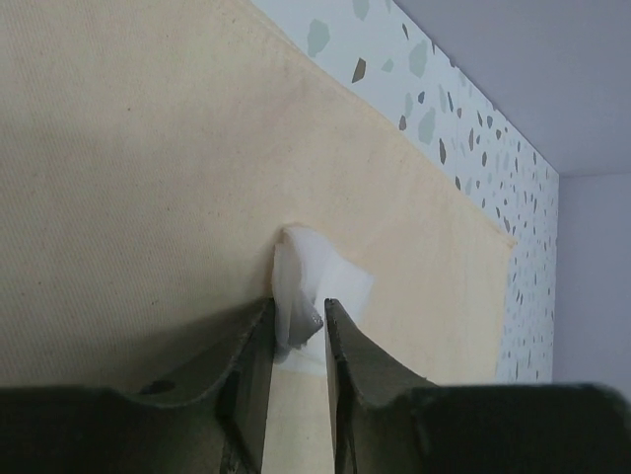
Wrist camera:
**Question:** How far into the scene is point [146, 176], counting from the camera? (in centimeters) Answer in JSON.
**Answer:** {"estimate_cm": 10.7}

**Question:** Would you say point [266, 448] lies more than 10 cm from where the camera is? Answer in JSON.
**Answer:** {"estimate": true}

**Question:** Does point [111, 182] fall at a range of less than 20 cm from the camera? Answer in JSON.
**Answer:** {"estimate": true}

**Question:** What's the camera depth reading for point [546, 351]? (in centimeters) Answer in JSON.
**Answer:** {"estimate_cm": 66.2}

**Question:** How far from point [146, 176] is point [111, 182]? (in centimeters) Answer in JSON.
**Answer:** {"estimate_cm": 1.0}

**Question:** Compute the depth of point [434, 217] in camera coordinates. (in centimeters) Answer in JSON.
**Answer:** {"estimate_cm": 25.9}

